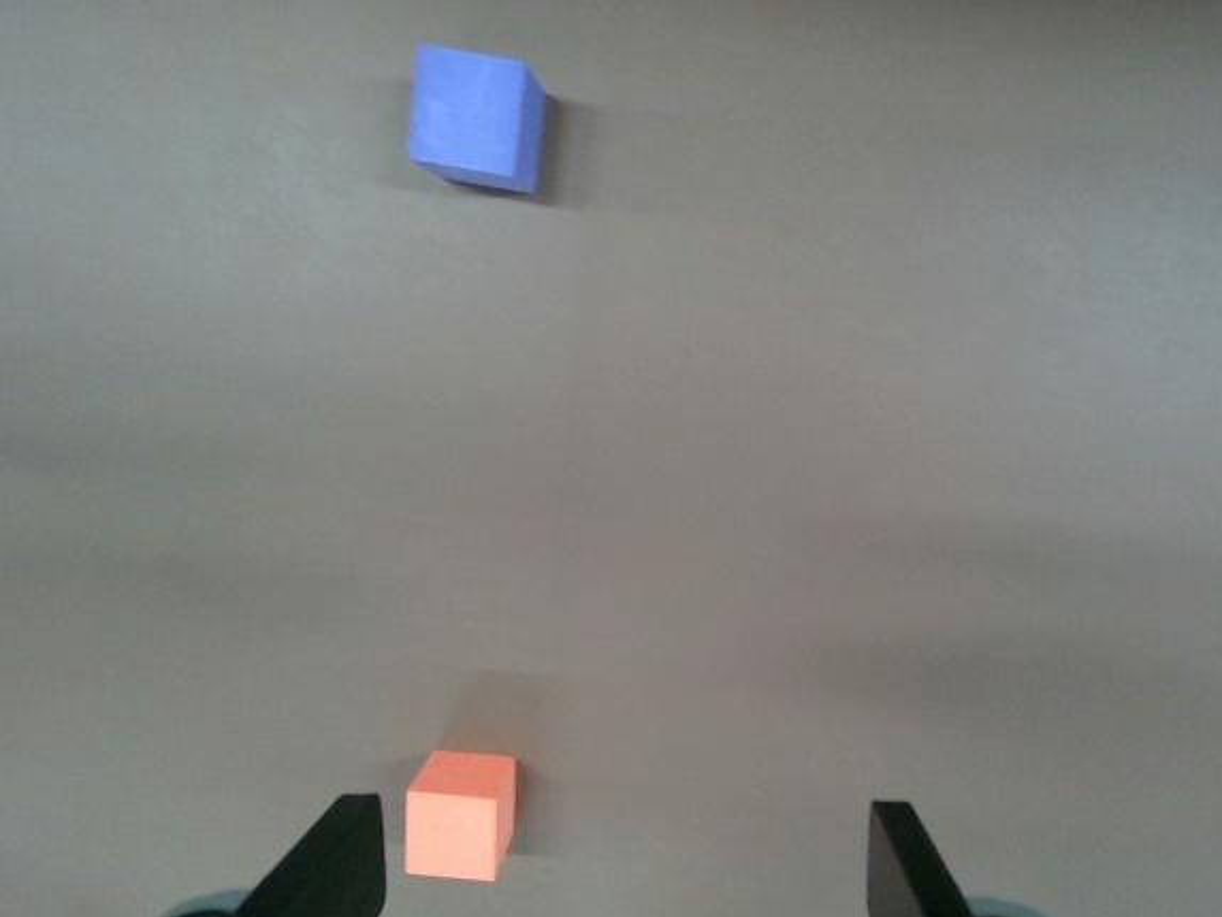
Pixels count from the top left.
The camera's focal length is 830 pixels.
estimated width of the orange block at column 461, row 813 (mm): 78
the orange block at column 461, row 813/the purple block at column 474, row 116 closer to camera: purple block
